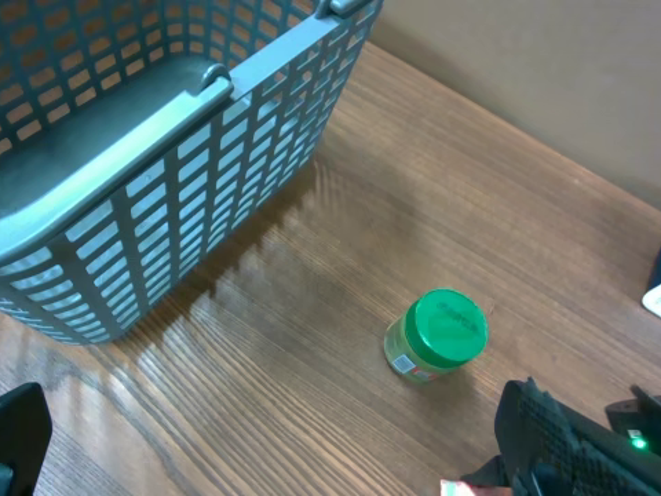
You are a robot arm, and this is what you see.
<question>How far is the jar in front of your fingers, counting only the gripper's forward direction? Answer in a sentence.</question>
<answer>Along the tool axis, the jar sits beyond the tool tip by 0.23 meters.</answer>
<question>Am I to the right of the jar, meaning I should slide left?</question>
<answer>no</answer>
